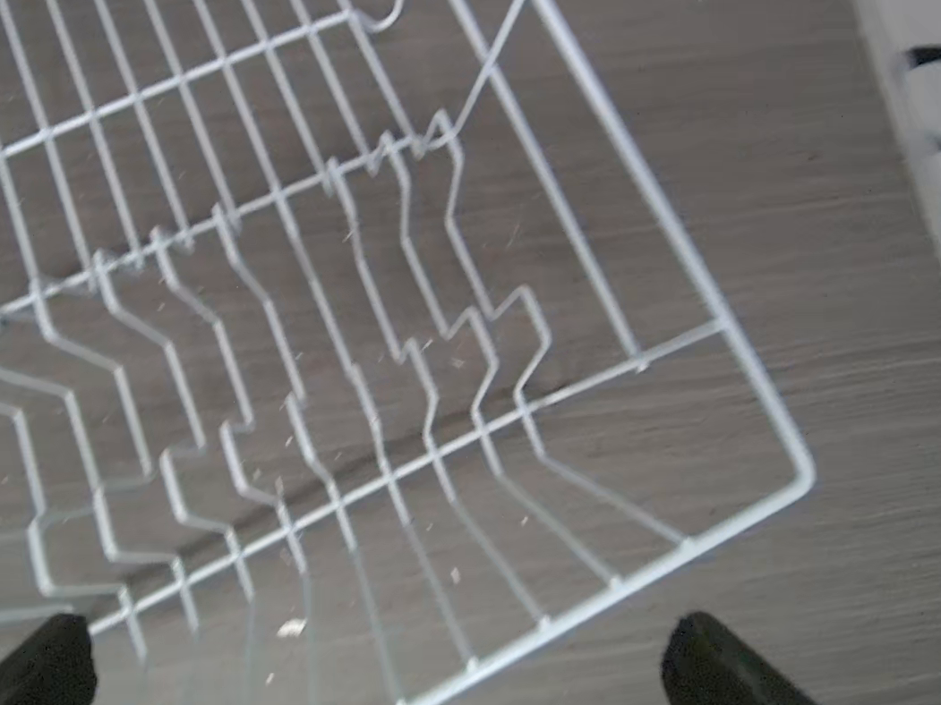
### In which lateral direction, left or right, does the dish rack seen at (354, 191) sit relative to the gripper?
It's left for the dish rack seen at (354, 191).

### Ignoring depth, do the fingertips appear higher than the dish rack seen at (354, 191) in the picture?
No.

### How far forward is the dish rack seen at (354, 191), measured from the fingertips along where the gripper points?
26.2 cm in the pointing direction.

